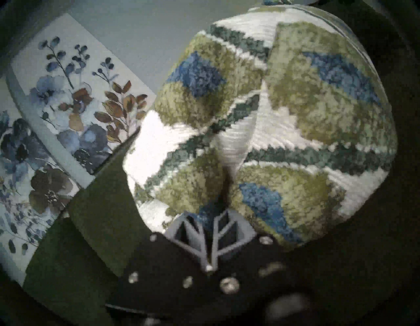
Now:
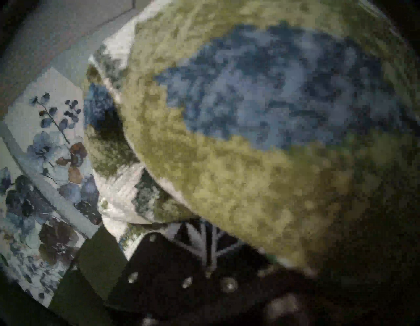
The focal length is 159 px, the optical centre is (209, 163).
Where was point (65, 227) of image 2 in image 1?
[60, 175]
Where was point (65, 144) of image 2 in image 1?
[69, 89]
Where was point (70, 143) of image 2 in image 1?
[74, 89]
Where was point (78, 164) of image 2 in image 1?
[80, 111]
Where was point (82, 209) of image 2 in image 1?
[80, 157]
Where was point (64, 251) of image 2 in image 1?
[55, 199]
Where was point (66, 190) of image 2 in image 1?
[65, 137]
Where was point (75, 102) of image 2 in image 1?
[85, 47]
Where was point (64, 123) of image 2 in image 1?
[70, 67]
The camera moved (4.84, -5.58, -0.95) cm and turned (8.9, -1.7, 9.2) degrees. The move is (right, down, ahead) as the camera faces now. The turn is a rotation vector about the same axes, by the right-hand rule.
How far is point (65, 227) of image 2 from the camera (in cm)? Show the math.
In image 1: (60, 175)
Lens distortion: too large to triangulate
Depth by eye ~ 77.0 cm
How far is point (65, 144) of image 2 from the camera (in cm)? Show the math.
In image 1: (69, 89)
Lens distortion: too large to triangulate
Depth by eye ~ 88.9 cm
